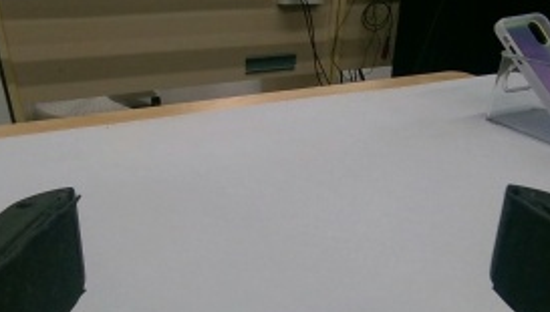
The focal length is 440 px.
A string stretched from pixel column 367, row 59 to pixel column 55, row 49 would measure 48 in.
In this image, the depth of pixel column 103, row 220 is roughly 11 in.
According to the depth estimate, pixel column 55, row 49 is 52 in from the camera.
